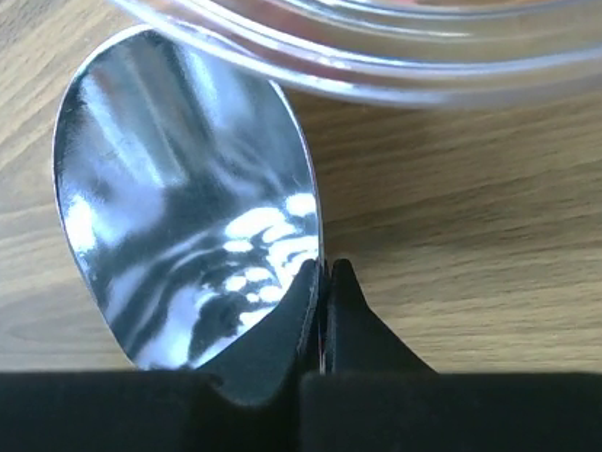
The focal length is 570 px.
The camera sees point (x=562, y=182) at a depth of 11.5 centimeters.
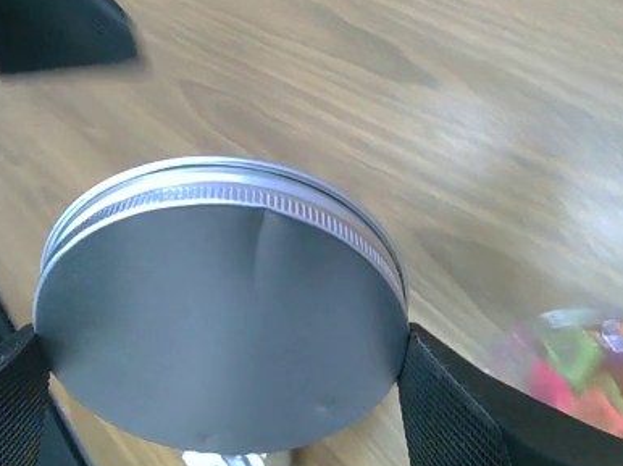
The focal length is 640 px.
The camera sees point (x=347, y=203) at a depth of 12.7 centimeters.
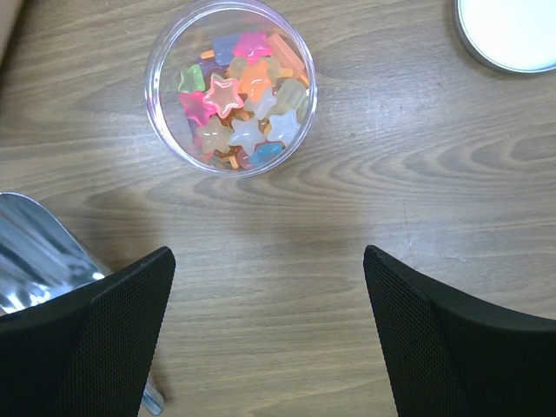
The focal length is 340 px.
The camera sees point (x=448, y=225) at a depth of 21.9 centimeters.
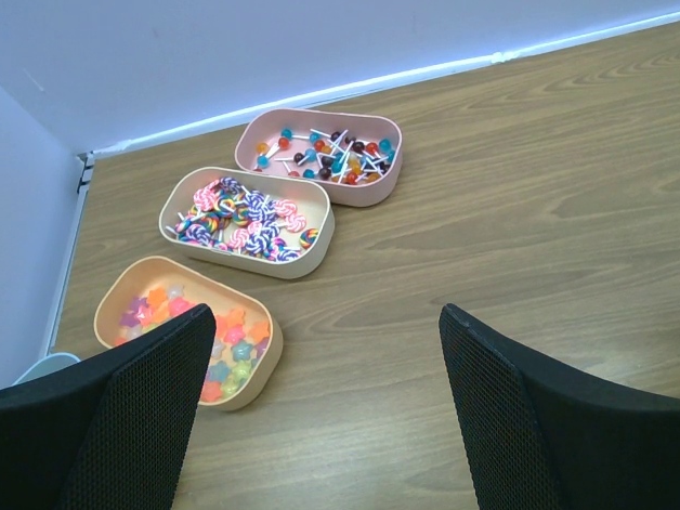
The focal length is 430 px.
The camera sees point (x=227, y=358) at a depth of 40.7 centimeters.
